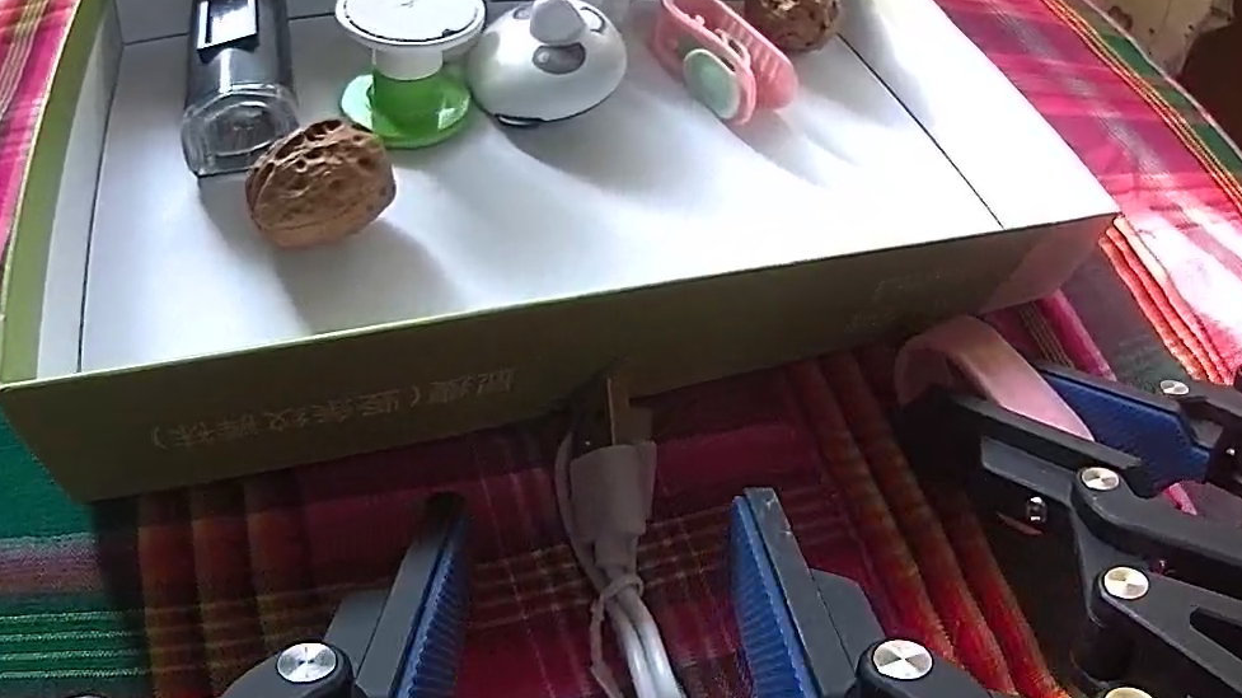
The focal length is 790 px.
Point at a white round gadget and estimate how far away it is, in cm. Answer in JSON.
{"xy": [553, 57], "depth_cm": 18.2}
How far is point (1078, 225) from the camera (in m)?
0.163
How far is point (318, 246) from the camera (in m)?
0.155
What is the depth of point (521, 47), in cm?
18.4
